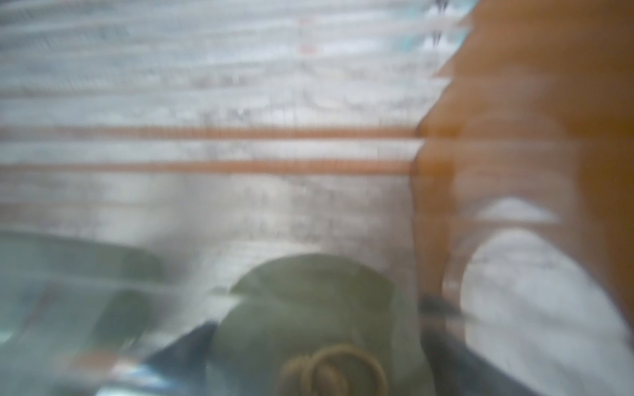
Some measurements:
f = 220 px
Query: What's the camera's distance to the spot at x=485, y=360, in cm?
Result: About 6.5 centimeters
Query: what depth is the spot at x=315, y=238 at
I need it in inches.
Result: About 7.1 inches
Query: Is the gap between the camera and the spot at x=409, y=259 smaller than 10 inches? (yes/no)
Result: Yes
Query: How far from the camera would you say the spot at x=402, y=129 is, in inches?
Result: About 8.1 inches
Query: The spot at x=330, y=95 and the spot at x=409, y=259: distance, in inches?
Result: About 6.6 inches
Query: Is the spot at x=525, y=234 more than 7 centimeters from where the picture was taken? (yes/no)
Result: Yes
